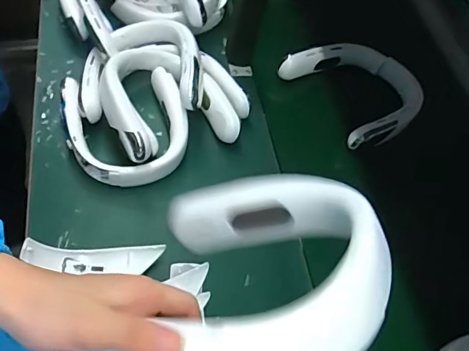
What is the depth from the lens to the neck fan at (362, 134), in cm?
77.0
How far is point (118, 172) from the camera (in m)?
0.65
